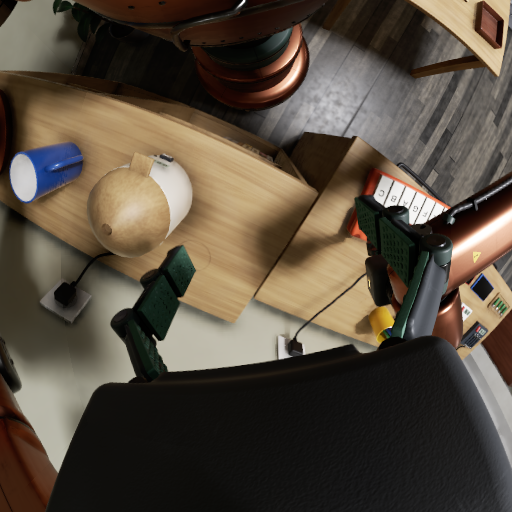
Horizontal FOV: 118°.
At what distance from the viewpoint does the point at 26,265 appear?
15.00 inches

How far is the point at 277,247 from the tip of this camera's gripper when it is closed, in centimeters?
29.1

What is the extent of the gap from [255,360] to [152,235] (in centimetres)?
37.0

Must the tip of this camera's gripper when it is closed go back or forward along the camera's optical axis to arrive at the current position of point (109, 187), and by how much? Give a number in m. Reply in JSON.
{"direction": "forward", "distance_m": 0.094}

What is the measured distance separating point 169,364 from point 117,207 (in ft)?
0.998

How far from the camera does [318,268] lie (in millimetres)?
618

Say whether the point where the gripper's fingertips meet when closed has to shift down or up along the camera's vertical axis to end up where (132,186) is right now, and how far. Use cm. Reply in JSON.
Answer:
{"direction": "up", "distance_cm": 7.3}

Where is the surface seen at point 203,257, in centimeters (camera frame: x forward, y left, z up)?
(47.7, 10.2, -0.3)

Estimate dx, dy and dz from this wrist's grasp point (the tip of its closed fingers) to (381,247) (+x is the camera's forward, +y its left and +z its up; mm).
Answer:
(-40, -62, -7)

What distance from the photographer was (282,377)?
4.4 cm

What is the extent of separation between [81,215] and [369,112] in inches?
52.88

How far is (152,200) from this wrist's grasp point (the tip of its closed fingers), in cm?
18.6

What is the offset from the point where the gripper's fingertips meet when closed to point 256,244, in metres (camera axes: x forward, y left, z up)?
(0.288, 0.009, 0.010)

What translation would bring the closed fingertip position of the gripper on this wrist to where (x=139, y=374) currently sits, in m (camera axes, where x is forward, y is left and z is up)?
(-0.084, 0.057, -0.060)

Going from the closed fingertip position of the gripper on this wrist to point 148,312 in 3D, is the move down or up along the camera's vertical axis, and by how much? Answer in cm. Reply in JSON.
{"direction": "down", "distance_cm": 4.2}

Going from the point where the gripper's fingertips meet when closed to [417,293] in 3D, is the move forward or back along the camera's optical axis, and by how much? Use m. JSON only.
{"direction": "back", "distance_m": 0.100}

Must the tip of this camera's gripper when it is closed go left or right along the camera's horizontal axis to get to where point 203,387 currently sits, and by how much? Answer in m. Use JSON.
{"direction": "left", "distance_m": 0.021}

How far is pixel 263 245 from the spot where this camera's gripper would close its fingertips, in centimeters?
28.9

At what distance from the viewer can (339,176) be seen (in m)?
0.502

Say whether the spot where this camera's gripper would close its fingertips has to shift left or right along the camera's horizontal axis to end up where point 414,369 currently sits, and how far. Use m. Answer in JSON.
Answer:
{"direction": "right", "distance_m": 0.018}
